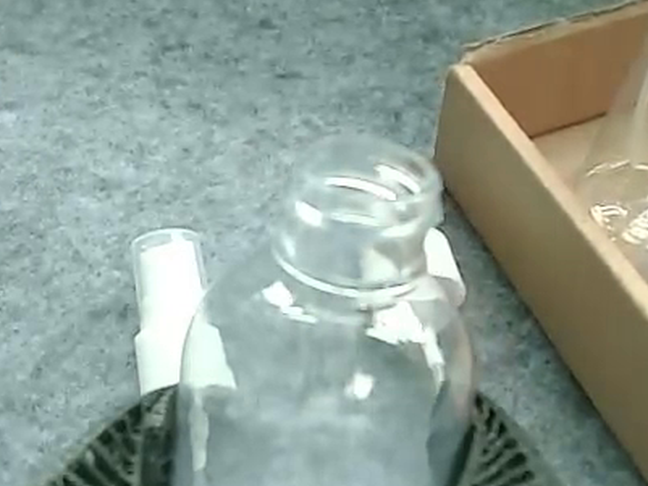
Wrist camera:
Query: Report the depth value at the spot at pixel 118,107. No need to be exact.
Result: 24 centimeters.
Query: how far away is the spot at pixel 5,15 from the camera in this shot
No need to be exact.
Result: 26 centimeters.
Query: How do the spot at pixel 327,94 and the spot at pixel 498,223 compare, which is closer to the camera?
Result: The spot at pixel 498,223.
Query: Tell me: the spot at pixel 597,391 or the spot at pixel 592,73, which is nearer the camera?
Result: The spot at pixel 597,391.
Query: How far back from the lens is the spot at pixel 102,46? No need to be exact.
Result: 25 centimeters.
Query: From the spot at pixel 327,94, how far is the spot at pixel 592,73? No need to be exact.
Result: 8 centimeters.
